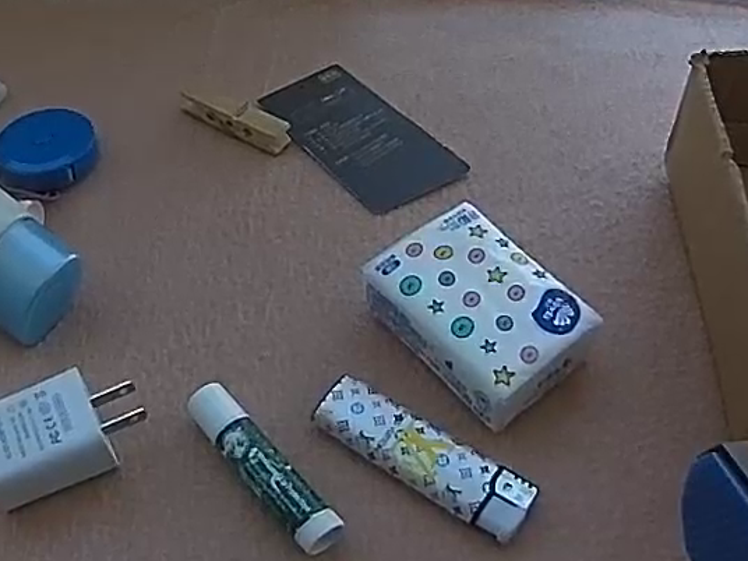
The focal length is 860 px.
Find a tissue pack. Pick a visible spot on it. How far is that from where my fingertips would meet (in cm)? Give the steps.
Where the fingertips would meet: at (324, 433), depth ≈ 12.9 cm
Tissue pack: at (482, 313), depth ≈ 29.7 cm
Forward = object depth - fingertip depth = 29.7 - 12.9 = 16.8 cm
Right of the fingertips ≈ 5.7 cm
Down from the fingertips ≈ 0.5 cm
Straight-line distance = √(forward² + right² + down²) = √(16.8² + 5.7² + 0.5²) = 17.7 cm
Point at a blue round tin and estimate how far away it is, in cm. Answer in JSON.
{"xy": [49, 152], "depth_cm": 38.5}
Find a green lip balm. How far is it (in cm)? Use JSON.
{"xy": [265, 466], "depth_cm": 27.6}
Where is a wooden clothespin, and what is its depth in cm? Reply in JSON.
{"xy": [237, 122], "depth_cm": 39.8}
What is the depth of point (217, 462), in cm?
29.3
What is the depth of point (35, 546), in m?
0.272
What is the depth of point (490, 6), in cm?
46.9
